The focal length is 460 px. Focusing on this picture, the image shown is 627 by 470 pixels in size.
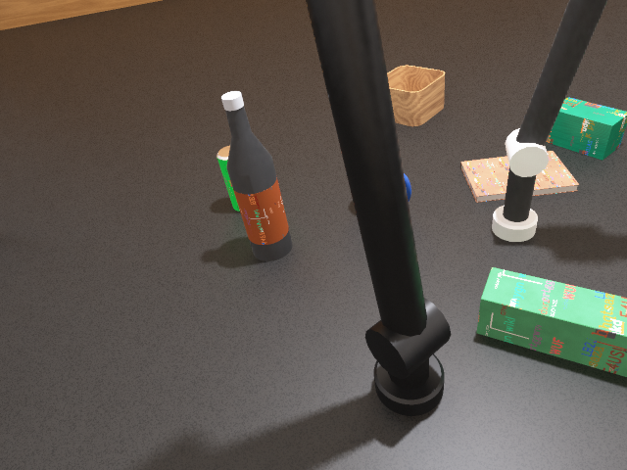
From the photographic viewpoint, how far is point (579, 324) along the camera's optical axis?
1.836ft

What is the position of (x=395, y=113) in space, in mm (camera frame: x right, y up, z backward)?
(205, 306, -1157)

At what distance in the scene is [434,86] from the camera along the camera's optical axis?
1.124m

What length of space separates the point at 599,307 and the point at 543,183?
1.192 ft

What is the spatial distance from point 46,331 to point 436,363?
0.644 metres

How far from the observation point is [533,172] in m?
0.698

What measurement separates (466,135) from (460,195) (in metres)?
0.238

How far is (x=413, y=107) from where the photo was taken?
1.113 metres

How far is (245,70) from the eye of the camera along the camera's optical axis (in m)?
1.639

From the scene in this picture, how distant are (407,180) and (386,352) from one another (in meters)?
0.389

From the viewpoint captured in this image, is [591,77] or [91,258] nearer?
[91,258]

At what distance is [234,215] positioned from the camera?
0.967 metres

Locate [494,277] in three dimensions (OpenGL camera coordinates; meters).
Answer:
(0.249, -0.059, -0.635)

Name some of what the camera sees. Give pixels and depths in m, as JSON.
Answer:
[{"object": "bin", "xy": [416, 102], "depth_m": 1.104}, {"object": "box", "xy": [588, 128], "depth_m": 0.916}, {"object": "book", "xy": [495, 174], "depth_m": 0.917}, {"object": "bottle", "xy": [256, 185], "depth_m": 0.737}]

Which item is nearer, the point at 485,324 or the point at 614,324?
the point at 614,324

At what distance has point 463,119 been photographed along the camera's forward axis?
1.134 metres

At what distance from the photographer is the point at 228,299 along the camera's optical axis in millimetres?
783
